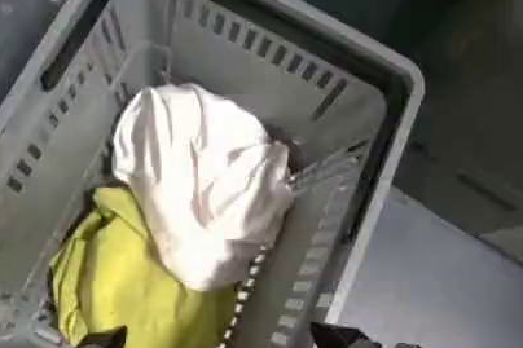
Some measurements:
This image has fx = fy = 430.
Operator: I'd like to know the width of the white cloth seen at (198, 158). Tell me briefly.
Robot: Probably around 22.4 cm.
Operator: camera to the yellow-green cloth seen at (115, 287) distance pls
Tell me briefly.
Robot: 47.0 cm or so.
Operator: What is the Euclidean distance between the white cloth seen at (198, 158) and the yellow-green cloth seen at (115, 287)? Tell me briefly.
Robot: Roughly 16.8 cm in a straight line.
